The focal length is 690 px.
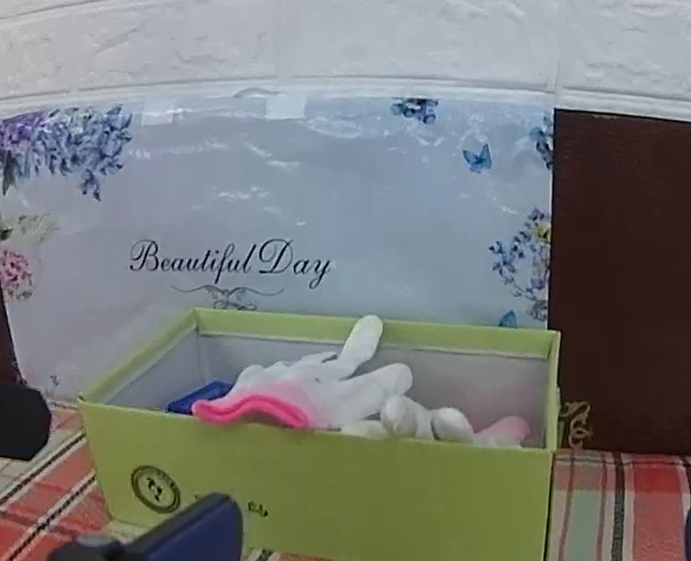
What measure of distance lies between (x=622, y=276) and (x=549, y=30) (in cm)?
18.0

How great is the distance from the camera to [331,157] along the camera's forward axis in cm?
48.8

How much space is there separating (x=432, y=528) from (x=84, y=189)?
39.3cm

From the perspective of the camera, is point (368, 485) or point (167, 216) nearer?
point (368, 485)

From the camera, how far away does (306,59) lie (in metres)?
0.500

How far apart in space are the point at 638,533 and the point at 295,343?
279 millimetres

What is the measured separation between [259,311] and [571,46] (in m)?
0.300

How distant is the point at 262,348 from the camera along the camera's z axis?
0.530 metres

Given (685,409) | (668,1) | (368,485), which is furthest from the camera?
(685,409)

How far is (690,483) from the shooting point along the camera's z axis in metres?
0.415

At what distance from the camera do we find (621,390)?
47.0cm

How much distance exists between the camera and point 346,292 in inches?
20.02

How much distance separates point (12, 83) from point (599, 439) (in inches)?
23.48

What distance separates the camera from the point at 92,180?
0.548 metres

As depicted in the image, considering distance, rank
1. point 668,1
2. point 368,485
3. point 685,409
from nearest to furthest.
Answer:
point 368,485
point 668,1
point 685,409

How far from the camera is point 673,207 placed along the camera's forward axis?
0.430m

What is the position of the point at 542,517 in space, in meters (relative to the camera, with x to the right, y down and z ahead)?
(0.099, 0.122, 0.332)

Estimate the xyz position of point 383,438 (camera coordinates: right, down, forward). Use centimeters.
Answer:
(1.8, 7.9, 34.3)

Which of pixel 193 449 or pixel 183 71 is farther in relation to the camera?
pixel 183 71

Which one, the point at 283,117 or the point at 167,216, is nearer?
the point at 283,117

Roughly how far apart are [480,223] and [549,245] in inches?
1.97

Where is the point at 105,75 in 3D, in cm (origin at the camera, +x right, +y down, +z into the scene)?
(-20.7, -17.4, 55.0)

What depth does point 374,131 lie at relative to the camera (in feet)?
1.559
